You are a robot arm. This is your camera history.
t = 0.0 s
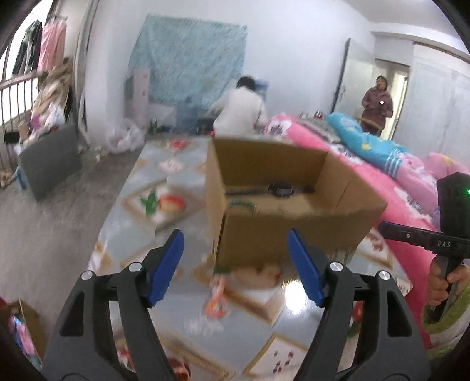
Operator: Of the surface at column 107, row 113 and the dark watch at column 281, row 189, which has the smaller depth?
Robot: the dark watch at column 281, row 189
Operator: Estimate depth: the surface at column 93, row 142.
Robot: 136 cm
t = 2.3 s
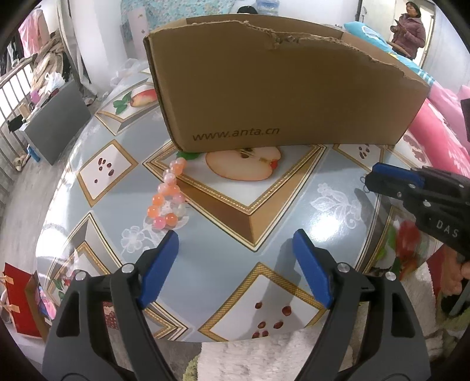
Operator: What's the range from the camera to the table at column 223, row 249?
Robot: 12 cm
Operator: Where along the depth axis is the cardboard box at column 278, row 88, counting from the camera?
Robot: 12 cm
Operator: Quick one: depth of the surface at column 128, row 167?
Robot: 16 cm
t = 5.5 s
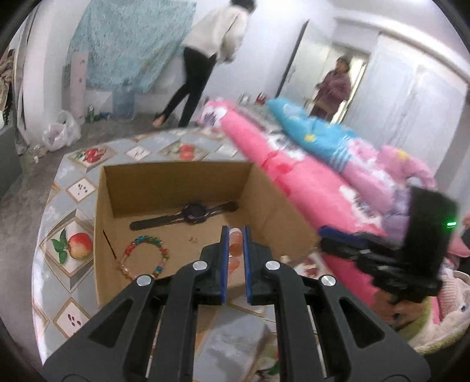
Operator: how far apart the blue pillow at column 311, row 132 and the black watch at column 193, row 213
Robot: 70 cm
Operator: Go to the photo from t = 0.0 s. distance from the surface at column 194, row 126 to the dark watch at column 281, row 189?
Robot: 191 cm
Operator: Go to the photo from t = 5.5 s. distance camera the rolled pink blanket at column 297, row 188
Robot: 53 cm
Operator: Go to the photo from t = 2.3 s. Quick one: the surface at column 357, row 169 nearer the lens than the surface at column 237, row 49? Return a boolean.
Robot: false
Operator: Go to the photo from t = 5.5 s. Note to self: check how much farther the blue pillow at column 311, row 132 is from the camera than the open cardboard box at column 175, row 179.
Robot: 47 cm
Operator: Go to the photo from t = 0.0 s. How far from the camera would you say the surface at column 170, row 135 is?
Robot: 192 cm
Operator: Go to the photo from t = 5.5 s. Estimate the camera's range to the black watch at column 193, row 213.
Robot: 35 cm
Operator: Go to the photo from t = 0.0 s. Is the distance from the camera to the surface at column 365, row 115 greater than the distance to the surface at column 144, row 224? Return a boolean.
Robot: true
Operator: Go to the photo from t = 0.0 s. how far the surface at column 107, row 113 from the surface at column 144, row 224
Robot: 164 cm
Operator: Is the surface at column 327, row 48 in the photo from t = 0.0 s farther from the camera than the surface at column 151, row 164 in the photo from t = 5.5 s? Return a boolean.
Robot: true
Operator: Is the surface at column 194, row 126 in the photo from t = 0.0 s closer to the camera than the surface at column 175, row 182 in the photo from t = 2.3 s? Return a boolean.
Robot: false
